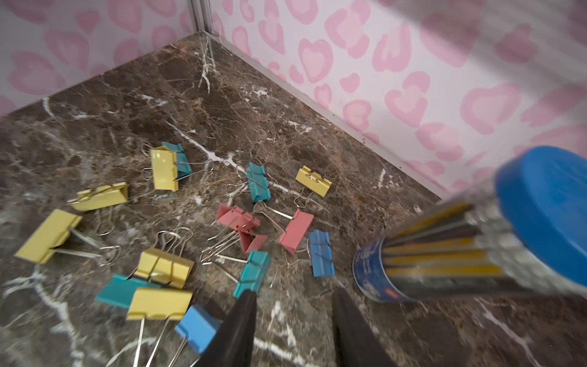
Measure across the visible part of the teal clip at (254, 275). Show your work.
Physical span ≈ 2.7 cm
Endpoints: (242, 271), (263, 279)
Span in the image = √((263 - 242)² + (279 - 271)²) = 22 px
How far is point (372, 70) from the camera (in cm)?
32.7
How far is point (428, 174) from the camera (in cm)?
37.7
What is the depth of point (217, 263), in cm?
24.8
